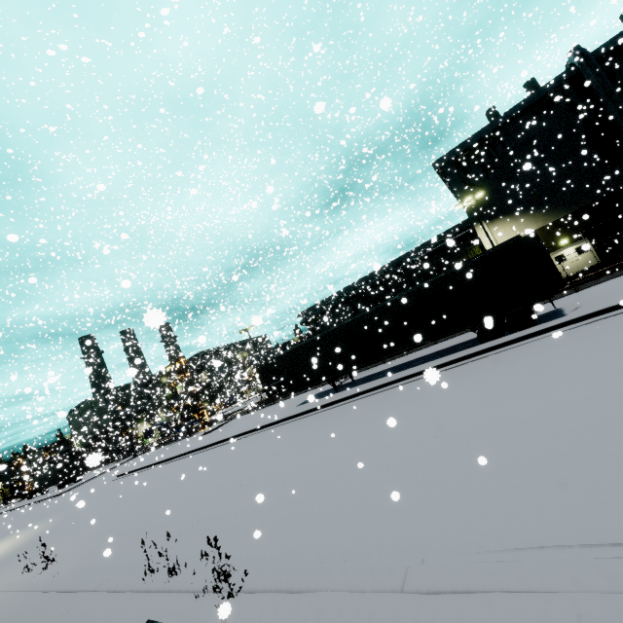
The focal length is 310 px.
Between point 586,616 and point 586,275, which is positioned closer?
point 586,616

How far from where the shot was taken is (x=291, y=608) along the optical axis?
356cm

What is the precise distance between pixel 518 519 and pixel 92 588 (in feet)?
26.8

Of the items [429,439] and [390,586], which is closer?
[390,586]

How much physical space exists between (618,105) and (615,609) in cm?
3501

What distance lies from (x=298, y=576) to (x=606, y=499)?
12.3 ft

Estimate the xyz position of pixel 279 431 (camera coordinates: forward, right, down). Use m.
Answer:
(16.16, -1.64, 6.24)

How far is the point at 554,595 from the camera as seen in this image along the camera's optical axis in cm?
250

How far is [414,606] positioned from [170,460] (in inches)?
973

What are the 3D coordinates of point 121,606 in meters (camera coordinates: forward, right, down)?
(5.27, -3.22, 4.99)

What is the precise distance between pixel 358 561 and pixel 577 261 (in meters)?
33.6

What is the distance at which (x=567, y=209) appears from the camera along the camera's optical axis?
27.5 m

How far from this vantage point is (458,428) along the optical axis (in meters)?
7.04

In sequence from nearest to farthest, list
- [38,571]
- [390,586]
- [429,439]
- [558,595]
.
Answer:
1. [558,595]
2. [390,586]
3. [429,439]
4. [38,571]

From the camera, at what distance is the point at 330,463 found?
840cm

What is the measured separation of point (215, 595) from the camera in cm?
443

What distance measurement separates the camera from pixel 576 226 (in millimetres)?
27234

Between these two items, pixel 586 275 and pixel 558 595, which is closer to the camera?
pixel 558 595

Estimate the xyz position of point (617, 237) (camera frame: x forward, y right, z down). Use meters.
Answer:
(25.94, 25.49, -6.20)

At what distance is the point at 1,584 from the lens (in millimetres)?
9664

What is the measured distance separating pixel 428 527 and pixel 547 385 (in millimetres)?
4983

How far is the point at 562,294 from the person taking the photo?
721 inches

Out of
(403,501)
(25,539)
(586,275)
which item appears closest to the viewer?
(403,501)
